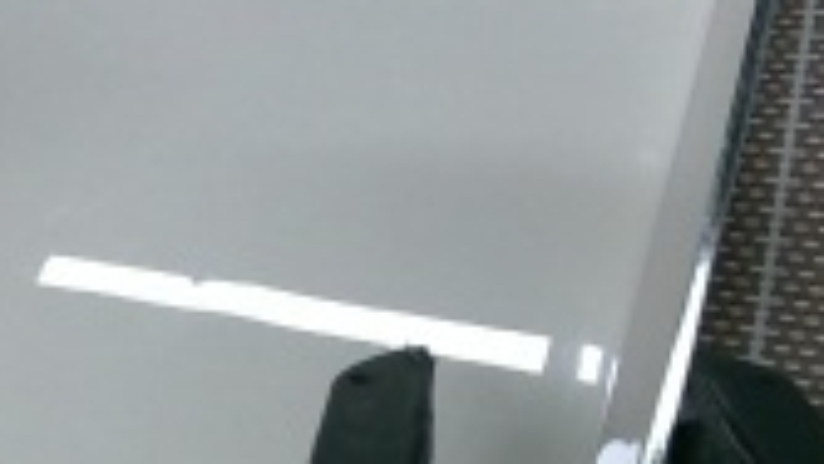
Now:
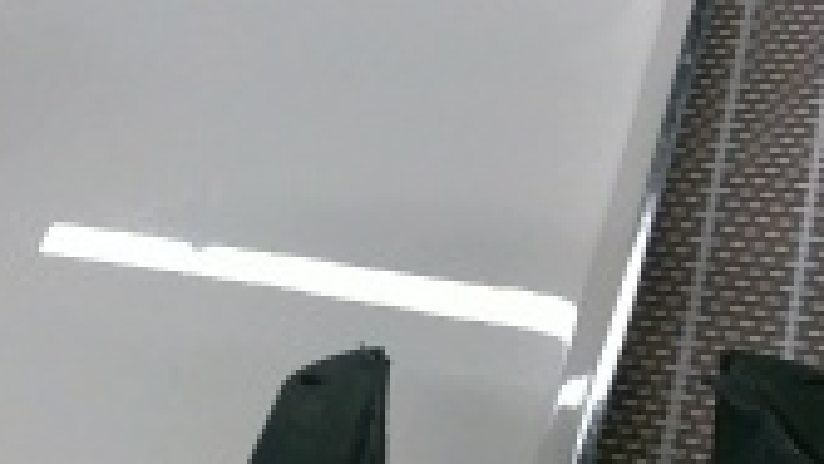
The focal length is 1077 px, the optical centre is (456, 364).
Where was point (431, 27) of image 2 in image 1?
out of view
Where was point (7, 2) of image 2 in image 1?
out of view
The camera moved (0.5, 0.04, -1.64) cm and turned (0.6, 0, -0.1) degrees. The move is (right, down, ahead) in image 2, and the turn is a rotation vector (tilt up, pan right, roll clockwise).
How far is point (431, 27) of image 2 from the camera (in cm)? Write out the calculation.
Same point in image 1: out of view, so can't triangulate
Estimated depth: about 17.1 cm
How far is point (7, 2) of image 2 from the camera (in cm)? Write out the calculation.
Same point in image 1: out of view, so can't triangulate
Estimated depth: about 19.1 cm
